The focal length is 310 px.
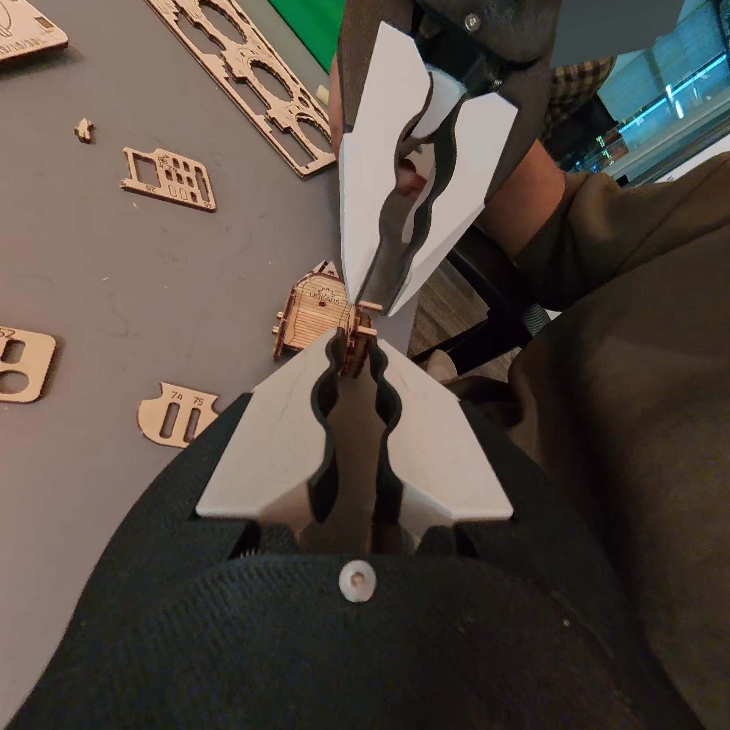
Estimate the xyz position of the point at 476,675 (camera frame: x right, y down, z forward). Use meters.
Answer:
(0.015, 0.041, 0.041)

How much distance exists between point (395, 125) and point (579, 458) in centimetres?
20.7

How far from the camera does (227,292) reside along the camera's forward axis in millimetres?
149

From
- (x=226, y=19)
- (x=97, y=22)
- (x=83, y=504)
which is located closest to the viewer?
(x=83, y=504)

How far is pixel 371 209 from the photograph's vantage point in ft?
0.415

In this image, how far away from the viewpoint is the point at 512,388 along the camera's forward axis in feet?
0.876

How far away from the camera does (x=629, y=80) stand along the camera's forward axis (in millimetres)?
4389

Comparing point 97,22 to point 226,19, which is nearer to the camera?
point 97,22

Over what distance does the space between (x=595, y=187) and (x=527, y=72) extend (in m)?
0.218

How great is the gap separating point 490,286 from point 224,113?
0.884ft

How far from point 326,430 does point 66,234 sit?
12.1cm

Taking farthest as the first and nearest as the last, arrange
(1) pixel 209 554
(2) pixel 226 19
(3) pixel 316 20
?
(3) pixel 316 20 > (2) pixel 226 19 > (1) pixel 209 554

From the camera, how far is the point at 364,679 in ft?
0.133

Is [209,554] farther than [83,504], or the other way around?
[83,504]

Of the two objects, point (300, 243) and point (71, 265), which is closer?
point (71, 265)

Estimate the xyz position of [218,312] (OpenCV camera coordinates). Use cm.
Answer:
(-6.6, -2.4, 14.2)

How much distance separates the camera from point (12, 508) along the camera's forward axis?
82mm

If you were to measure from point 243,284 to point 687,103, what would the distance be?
671.2 centimetres

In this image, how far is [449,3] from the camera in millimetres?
118

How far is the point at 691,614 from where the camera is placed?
0.127m

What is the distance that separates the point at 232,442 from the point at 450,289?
219.9 centimetres

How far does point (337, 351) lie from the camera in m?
0.117

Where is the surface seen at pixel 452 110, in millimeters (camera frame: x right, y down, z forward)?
(37, -108, 134)
